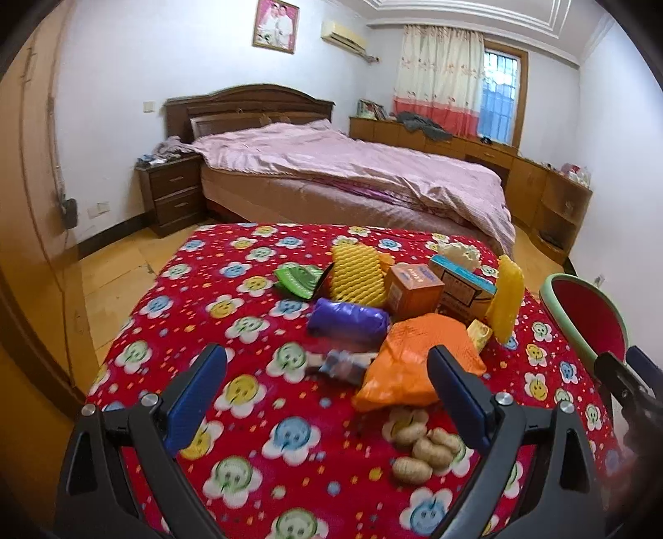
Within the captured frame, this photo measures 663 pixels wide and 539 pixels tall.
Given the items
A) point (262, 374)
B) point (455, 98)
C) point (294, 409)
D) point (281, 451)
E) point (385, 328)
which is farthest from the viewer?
point (455, 98)

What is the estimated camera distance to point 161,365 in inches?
7.45

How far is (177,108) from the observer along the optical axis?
1.39 meters

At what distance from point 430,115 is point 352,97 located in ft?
3.75

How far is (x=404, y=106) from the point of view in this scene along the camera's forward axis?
2908mm

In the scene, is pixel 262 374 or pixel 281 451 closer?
pixel 281 451

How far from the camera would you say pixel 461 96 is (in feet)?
7.74

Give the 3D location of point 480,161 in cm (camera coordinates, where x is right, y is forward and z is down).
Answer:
(182.6, 244.7, -134.7)

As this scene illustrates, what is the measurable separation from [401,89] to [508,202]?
6.946 ft

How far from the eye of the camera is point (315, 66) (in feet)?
7.41

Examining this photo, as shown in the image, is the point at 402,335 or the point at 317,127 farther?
the point at 317,127

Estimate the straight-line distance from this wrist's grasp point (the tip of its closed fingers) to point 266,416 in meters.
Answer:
0.10

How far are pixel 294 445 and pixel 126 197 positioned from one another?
6.757 feet

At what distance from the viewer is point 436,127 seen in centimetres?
268.3

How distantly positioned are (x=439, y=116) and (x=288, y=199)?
9.380 feet

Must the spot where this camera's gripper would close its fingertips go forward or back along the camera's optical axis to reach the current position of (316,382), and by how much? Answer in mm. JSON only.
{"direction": "forward", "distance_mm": 70}

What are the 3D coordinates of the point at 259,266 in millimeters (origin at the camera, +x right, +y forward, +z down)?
(-93, 335, -10)

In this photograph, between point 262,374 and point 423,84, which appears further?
point 423,84

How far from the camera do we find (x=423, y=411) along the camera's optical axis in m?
0.17

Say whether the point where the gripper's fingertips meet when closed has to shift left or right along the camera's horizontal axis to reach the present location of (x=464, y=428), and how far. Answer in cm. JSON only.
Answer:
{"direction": "right", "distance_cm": 4.7}

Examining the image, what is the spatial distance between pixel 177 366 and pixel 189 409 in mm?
158

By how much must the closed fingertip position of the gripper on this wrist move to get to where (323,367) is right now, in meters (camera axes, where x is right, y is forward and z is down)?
(-0.004, 0.062, 0.039)

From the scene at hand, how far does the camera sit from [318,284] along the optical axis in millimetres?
281

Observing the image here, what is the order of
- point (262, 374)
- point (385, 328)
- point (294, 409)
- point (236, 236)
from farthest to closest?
point (236, 236)
point (385, 328)
point (262, 374)
point (294, 409)

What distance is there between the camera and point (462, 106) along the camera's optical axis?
2.43 meters

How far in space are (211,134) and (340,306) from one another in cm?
209.2

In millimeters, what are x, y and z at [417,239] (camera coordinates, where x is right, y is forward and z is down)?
(159, 436, -62)
